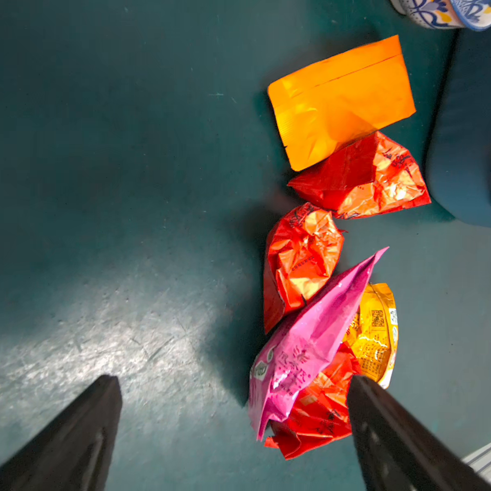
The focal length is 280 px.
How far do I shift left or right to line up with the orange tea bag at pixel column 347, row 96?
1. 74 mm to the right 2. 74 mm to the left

1

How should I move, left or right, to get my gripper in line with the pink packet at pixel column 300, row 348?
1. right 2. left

1

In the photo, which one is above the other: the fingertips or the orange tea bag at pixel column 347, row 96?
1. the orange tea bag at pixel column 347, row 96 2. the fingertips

1

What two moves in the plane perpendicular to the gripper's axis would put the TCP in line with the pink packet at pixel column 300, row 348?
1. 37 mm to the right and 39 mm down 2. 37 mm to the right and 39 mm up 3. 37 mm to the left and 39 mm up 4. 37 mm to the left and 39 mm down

1

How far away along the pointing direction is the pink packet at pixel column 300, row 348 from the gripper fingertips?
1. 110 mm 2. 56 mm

2

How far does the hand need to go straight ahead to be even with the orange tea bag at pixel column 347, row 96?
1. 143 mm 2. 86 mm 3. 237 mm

1

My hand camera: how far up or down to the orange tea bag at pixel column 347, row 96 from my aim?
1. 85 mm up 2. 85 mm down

1

